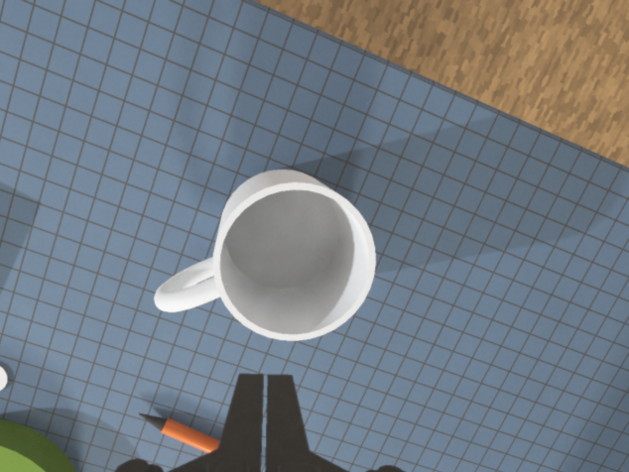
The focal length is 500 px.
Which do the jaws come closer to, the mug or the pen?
mug
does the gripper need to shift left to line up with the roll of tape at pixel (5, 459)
yes
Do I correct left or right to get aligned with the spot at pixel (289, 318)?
right
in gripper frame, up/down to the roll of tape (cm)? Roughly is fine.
down 12
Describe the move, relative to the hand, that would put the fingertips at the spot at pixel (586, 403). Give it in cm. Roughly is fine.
right 21 / down 11 / forward 20
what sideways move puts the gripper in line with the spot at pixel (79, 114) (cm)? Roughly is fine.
left 10
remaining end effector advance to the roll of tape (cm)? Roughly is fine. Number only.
15
